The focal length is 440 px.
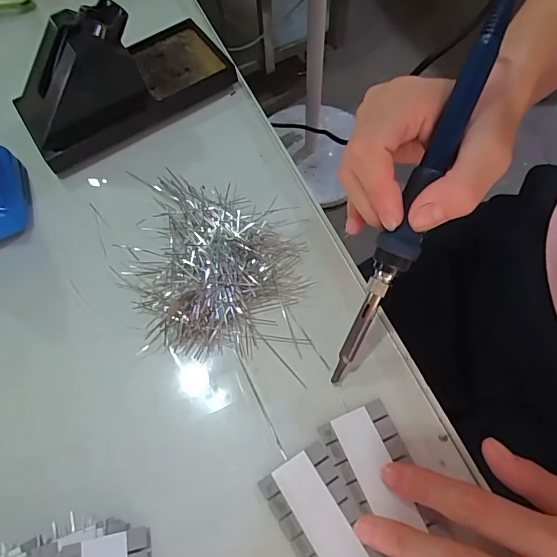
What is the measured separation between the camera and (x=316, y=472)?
23.0cm

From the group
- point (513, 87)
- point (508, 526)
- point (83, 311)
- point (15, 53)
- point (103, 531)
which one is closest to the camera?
point (508, 526)

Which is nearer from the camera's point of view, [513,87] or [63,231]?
[513,87]

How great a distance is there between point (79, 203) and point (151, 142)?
7.0 cm

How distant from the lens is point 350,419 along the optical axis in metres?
0.240

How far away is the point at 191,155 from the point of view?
324 millimetres

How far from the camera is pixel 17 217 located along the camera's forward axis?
0.299 m

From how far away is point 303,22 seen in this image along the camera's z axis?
3.793 feet

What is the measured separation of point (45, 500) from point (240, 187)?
0.721 feet

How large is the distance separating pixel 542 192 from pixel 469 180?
22.3 centimetres

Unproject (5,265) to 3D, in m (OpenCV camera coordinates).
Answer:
(-0.186, -0.009, 0.295)

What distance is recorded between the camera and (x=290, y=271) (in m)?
0.282

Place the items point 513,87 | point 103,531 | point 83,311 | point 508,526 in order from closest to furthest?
point 508,526, point 103,531, point 513,87, point 83,311

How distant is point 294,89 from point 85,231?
1.325 metres

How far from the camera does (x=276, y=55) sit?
1298 mm

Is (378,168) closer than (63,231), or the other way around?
(378,168)

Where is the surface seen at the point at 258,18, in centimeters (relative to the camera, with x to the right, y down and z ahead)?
(-6.0, -77.0, 127.1)

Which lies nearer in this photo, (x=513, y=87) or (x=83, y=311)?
(x=513, y=87)

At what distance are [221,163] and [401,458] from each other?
226 mm

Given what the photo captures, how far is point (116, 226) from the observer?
0.982 ft

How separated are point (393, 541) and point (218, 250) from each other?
184 mm

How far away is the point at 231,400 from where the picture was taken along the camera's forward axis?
0.830 feet

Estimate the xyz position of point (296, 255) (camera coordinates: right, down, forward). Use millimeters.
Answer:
(12, -15, 287)
